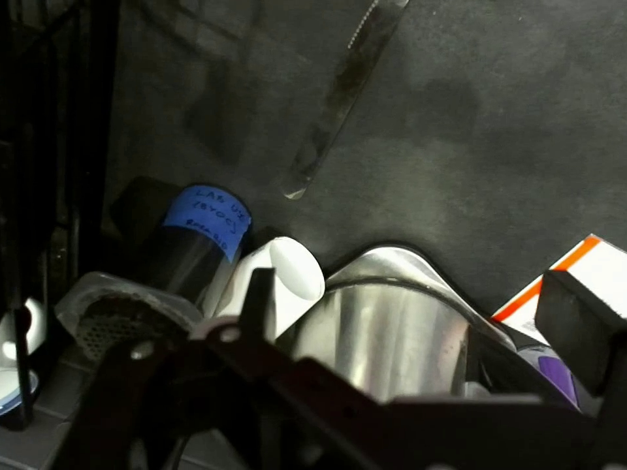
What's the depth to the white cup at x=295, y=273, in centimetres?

35.2

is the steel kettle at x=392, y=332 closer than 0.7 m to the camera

Yep

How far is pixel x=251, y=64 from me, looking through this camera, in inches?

11.2

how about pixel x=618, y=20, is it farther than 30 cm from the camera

Nope

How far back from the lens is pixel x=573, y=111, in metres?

0.262

